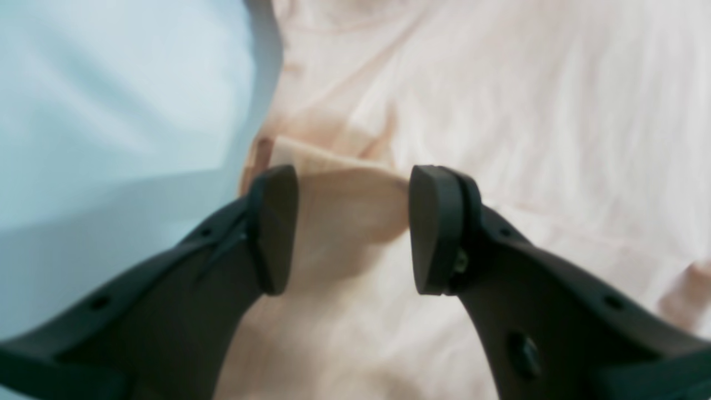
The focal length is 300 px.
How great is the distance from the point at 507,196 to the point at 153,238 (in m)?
0.156

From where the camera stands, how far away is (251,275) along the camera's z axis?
9.0 centimetres

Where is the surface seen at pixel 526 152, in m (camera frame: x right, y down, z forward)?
(0.076, -0.024, 0.140)

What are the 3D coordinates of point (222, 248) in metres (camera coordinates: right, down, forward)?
(-0.036, 0.011, 0.077)

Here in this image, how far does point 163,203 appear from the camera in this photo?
0.403ft

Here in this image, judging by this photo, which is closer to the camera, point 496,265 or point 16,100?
point 496,265

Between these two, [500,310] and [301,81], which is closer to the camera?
[500,310]

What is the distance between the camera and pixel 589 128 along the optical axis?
142 millimetres

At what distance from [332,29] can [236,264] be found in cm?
10.0

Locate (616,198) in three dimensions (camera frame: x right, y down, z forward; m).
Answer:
(0.125, -0.003, 0.146)

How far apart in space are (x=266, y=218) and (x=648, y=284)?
0.188 metres

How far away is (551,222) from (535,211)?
0.010 metres

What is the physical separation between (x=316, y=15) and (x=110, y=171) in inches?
4.10

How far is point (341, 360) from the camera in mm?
139

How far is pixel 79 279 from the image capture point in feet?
0.401

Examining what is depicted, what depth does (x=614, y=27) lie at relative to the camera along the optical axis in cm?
13.7

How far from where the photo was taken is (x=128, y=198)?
0.121 m

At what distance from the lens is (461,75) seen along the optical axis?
13.1 centimetres

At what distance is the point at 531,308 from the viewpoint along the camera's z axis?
0.217ft

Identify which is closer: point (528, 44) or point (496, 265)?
point (496, 265)

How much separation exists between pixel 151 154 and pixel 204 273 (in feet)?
0.254
